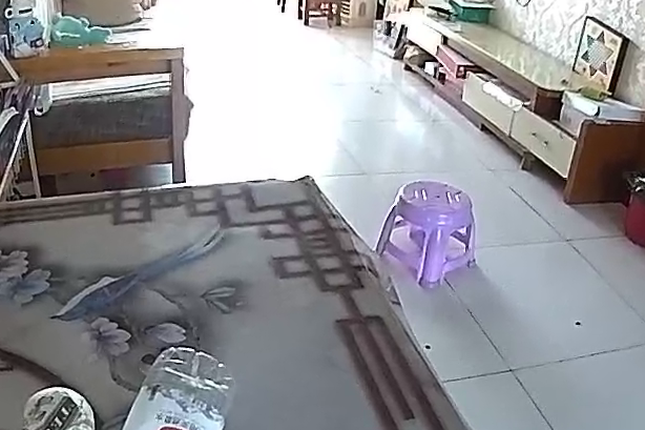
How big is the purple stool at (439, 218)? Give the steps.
True size ~ 28.9 cm
Edges: (411, 271), (456, 188)
Size in pixels = sqrt((456 - 411)**2 + (271 - 188)**2) = 94 px
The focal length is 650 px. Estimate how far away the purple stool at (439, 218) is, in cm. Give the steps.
Distance = focal length * true size / size in pixels = 650 * 28.9 / 94 = 199.8 cm
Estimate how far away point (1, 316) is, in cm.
52.9
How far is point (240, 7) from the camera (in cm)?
487.2
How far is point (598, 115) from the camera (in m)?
2.339
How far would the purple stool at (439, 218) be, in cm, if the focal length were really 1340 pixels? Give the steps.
Distance = focal length * true size / size in pixels = 1340 * 28.9 / 94 = 412.0 cm
